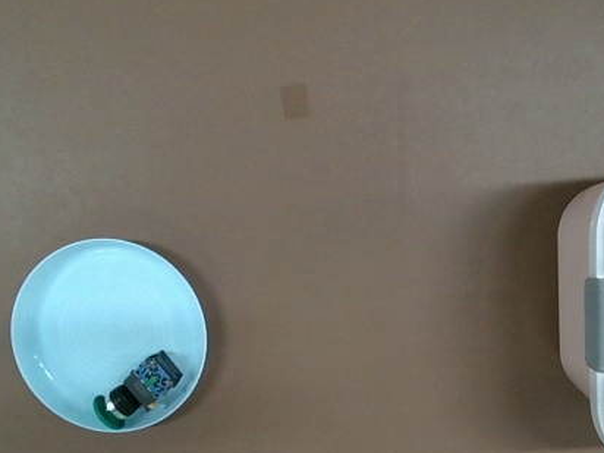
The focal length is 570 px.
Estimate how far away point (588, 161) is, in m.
0.515
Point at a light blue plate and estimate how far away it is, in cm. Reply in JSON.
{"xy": [101, 304], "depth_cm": 54.3}
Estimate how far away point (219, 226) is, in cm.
53.2
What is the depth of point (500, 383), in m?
0.545
